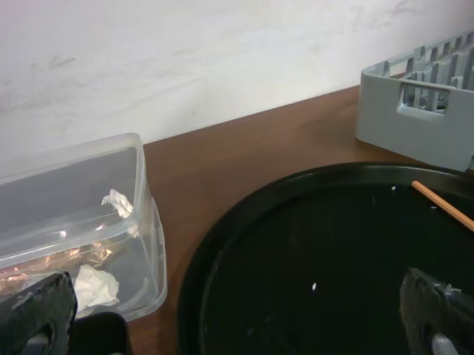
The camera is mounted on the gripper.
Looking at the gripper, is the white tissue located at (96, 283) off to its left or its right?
left
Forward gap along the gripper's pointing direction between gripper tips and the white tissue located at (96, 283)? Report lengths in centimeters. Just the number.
14.6
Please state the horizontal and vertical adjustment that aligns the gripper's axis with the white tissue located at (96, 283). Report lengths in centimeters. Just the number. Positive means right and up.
(-12.4, -14.3)
